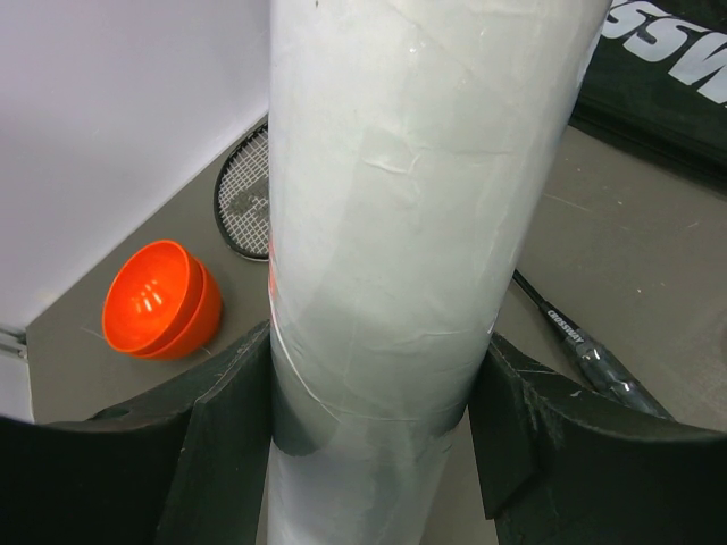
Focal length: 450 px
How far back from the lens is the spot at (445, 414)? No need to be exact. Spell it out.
eleven centimetres

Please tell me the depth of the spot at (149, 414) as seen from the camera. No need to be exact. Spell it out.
seven centimetres

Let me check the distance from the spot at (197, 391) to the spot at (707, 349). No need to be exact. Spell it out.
thirty-two centimetres

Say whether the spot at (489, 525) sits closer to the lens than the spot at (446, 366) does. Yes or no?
no

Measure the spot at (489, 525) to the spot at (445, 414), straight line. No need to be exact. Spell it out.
twenty-two centimetres

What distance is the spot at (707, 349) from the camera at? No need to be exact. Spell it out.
twenty-eight centimetres

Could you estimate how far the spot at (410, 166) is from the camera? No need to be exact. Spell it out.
eight centimetres

